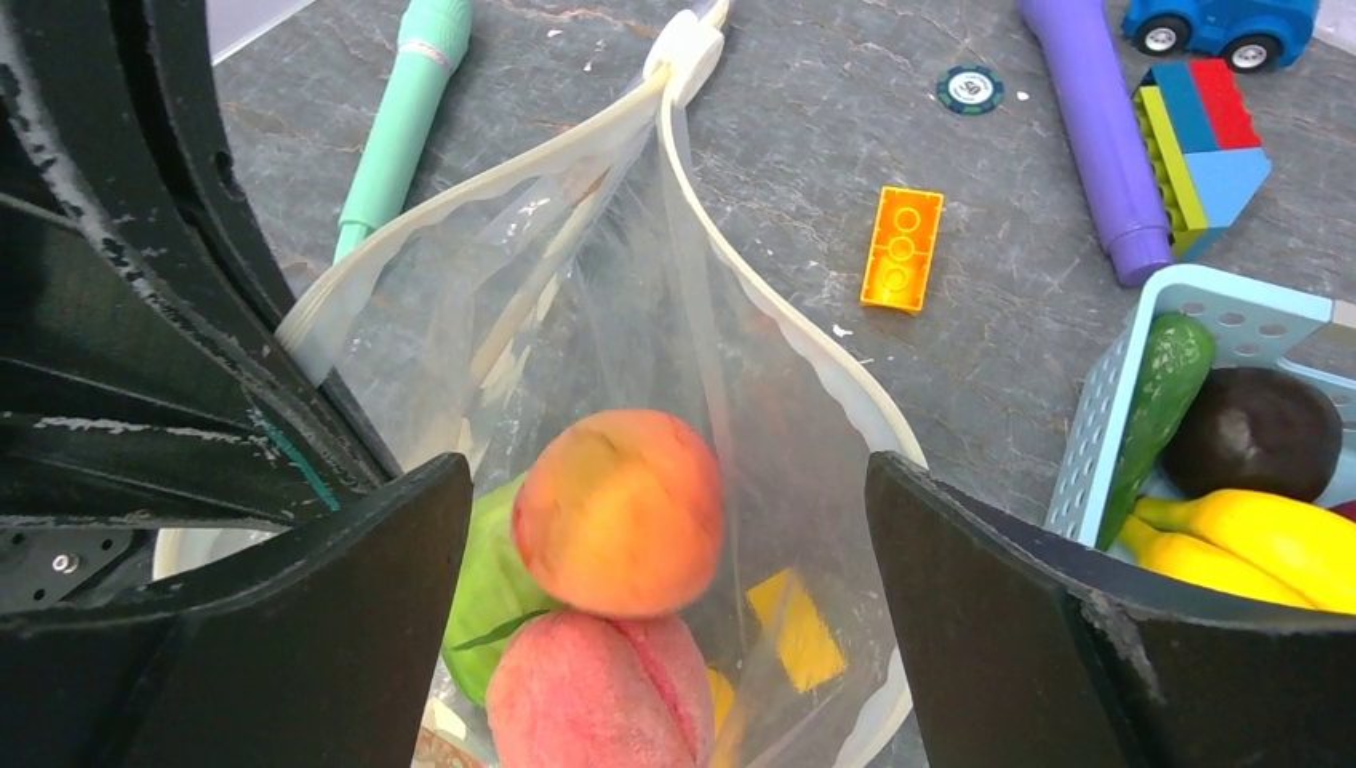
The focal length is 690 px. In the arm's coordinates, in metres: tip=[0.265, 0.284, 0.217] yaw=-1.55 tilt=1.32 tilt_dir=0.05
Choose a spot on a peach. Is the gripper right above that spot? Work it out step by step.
Peach: at (619, 519)
Going straight down, the gripper lands at: (718, 597)
Gap right in the picture ≈ -0.020 m
Gap up in the picture ≈ 0.001 m
Picture right, in the arm's axes = (cos(yaw), sin(yaw)) = (cos(-1.55), sin(-1.55)) = (0.021, -1.000)
Picture up, in the arm's axes = (-sin(yaw), cos(yaw)) = (1.000, 0.021)
Move = gap right × picture right + gap up × picture up = -0.020 × (0.021, -1.000) + 0.001 × (1.000, 0.021) = (0.001, 0.020) m
Goal = tip + move = (0.265, 0.284) + (0.001, 0.020) = (0.266, 0.304) m
Length of the move = √(0.001² + 0.020²) = 0.02002 m
Lined up (within 0.02 m)? 0.02002 ≥ 0.02, so no
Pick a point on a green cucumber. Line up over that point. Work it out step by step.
Green cucumber: at (1179, 344)
Going straight down, the gripper lands at: (718, 597)
Gap right in the picture ≈ 0.199 m
Gap up in the picture ≈ 0.089 m
Picture right, in the arm's axes = (cos(yaw), sin(yaw)) = (cos(-1.55), sin(-1.55)) = (0.021, -1.000)
Picture up, in the arm's axes = (-sin(yaw), cos(yaw)) = (1.000, 0.021)
Move = gap right × picture right + gap up × picture up = 0.199 × (0.021, -1.000) + 0.089 × (1.000, 0.021) = (0.093, -0.197) m
Goal = tip + move = (0.265, 0.284) + (0.093, -0.197) = (0.358, 0.087) m
Length of the move = √(0.093² + (-0.197)²) = 0.218 m
Already lined up (within 0.02 m)? 0.218 ≥ 0.02, so no
